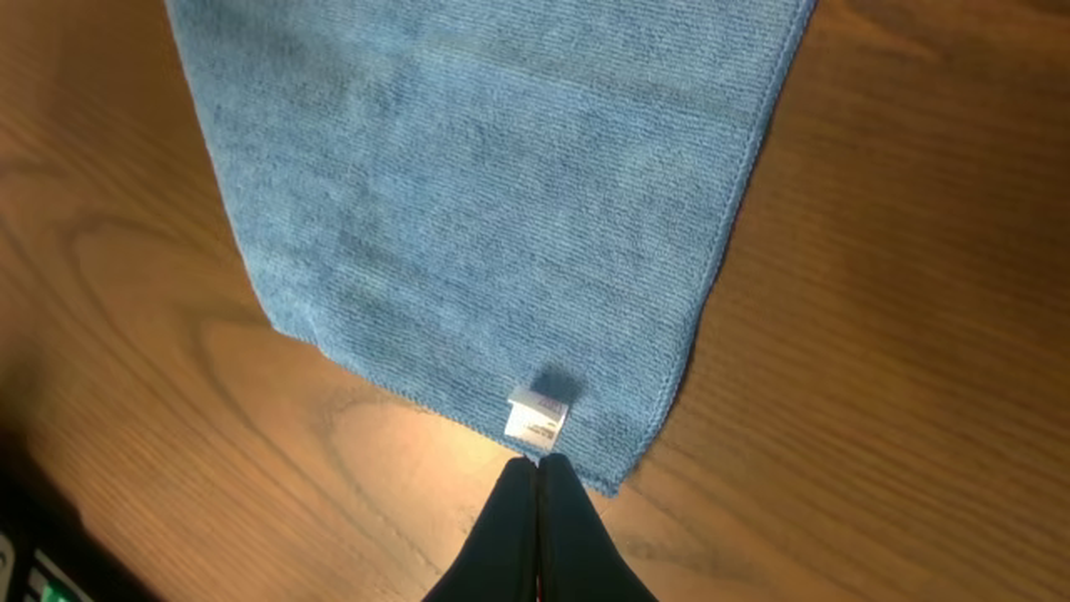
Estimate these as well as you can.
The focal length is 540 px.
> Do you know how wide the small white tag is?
0.020m
